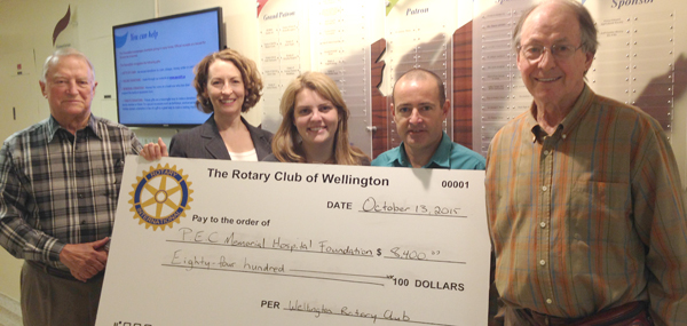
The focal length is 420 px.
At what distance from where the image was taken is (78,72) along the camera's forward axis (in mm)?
1815

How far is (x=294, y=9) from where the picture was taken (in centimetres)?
243

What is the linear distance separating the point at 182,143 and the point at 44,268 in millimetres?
795

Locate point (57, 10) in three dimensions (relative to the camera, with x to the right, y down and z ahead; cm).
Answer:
(-247, -132, 362)

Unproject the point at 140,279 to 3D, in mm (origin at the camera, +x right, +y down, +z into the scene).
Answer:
(-733, 421, 1510)

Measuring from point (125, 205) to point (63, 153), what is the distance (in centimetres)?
48

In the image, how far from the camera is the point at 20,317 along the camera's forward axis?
3.76 metres

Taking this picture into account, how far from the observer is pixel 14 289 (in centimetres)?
399

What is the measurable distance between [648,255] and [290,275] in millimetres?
1036

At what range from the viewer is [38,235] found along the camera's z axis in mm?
1748

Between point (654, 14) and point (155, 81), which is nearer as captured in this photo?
point (654, 14)

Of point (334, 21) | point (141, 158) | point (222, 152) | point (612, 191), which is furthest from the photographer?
point (334, 21)

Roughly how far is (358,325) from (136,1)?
9.67 feet

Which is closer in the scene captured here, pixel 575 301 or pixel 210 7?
pixel 575 301

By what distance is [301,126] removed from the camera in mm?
1695

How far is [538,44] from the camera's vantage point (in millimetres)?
1104

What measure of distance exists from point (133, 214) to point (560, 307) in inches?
57.5

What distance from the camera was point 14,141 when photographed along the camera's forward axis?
1.83m

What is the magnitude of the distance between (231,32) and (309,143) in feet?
4.45

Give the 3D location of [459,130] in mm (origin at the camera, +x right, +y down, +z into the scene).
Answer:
(584, -161, 2104)

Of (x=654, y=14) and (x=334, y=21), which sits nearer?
(x=654, y=14)

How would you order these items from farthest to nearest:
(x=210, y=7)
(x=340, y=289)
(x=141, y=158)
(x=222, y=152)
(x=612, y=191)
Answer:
(x=210, y=7) → (x=222, y=152) → (x=141, y=158) → (x=340, y=289) → (x=612, y=191)

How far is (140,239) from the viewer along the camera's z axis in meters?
1.55
